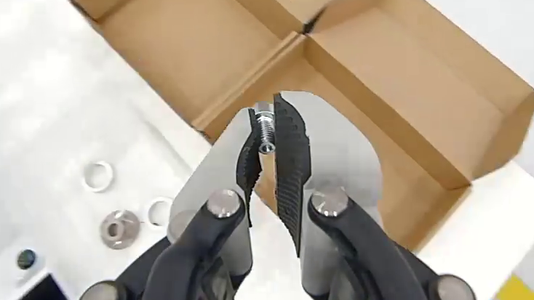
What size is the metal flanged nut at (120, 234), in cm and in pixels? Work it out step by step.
Real size ≈ 5.4 cm
Edge pixels: (120, 211), (120, 249)
Size in pixels = 249 - 211 = 38 px
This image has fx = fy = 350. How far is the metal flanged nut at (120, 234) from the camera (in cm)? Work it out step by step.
Distance = focal length * real size / size in pixels = 350 * 5.4 / 38 = 49.7 cm
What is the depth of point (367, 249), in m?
0.075
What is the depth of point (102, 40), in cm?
59.9
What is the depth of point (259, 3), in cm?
57.3
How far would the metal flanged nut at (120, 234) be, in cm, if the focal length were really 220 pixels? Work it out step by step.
Distance = focal length * real size / size in pixels = 220 * 5.4 / 38 = 31.3 cm
